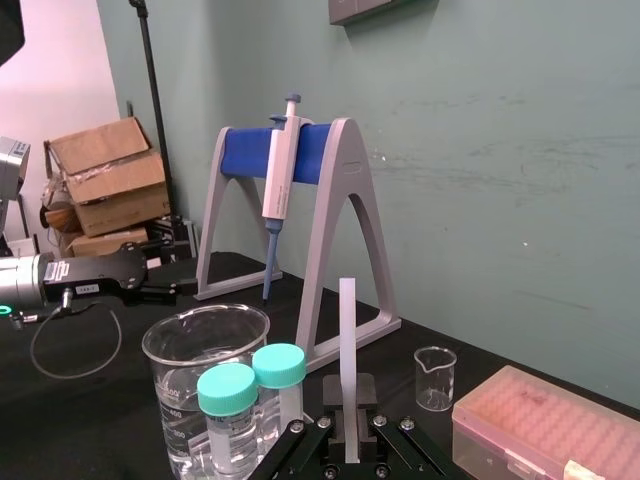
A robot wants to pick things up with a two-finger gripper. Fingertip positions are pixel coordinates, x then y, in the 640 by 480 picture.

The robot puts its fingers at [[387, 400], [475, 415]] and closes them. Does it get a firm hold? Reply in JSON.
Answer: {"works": false, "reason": "slips"}

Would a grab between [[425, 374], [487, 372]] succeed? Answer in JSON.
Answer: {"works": false, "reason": "finger_hits_object"}

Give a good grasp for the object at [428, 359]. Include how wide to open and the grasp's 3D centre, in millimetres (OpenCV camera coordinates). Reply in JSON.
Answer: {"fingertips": [[403, 379], [466, 387]], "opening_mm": 59, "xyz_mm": [107, 133, 381]}

